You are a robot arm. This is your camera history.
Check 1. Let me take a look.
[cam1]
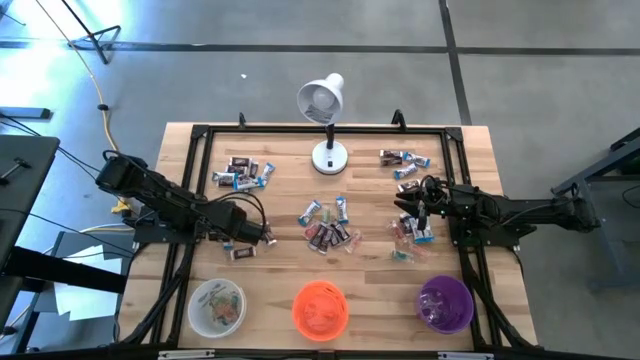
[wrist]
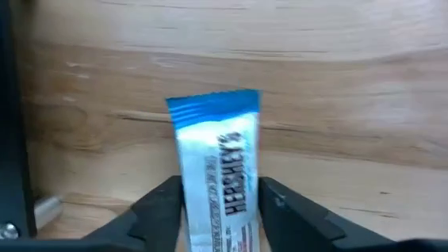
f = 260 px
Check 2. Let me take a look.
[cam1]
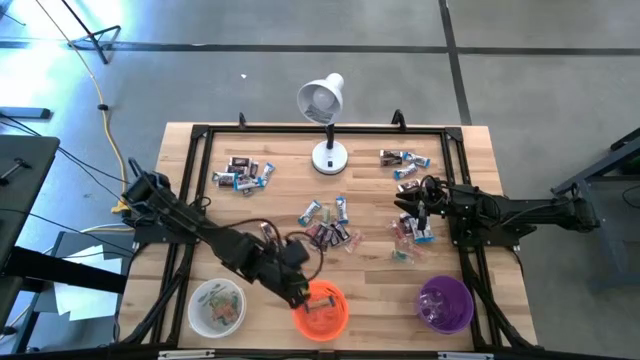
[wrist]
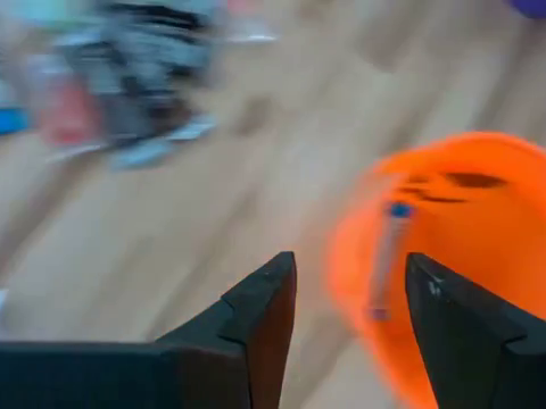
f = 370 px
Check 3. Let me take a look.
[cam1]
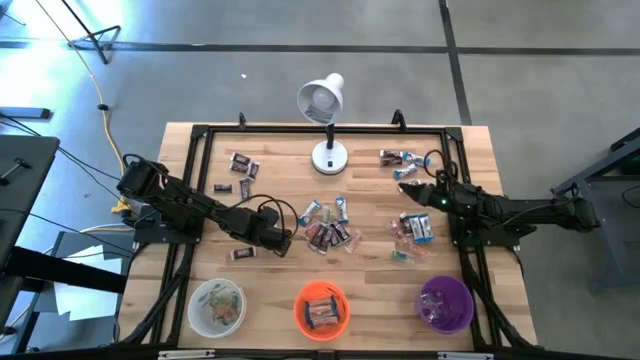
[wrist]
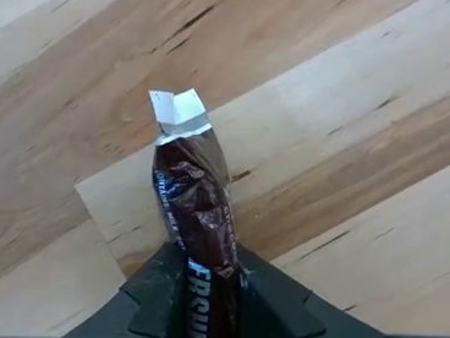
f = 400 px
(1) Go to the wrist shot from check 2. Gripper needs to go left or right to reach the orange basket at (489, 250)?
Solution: right
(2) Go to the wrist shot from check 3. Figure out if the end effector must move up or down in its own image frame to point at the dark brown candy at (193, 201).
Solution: up
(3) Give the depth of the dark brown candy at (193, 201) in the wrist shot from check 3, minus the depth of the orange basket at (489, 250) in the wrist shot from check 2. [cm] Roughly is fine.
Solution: -17 centimetres
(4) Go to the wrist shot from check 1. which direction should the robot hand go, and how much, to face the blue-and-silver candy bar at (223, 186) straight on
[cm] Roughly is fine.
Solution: left 0 centimetres, up 1 centimetre
